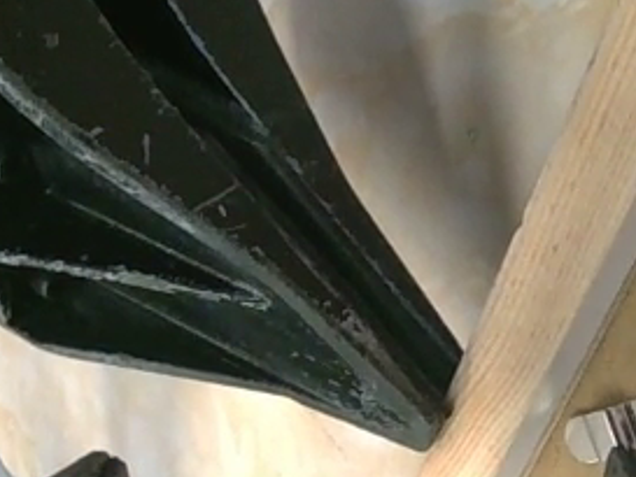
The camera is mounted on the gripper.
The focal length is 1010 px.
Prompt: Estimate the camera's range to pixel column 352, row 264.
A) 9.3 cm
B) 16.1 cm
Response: B

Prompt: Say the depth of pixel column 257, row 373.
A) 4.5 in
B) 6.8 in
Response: B

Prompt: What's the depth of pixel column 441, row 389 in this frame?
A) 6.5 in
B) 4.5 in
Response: A

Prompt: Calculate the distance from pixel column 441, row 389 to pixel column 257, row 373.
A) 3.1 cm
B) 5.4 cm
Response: A

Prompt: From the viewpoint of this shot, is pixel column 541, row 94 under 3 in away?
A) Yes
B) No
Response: B

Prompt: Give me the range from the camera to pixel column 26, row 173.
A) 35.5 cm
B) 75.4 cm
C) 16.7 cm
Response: C

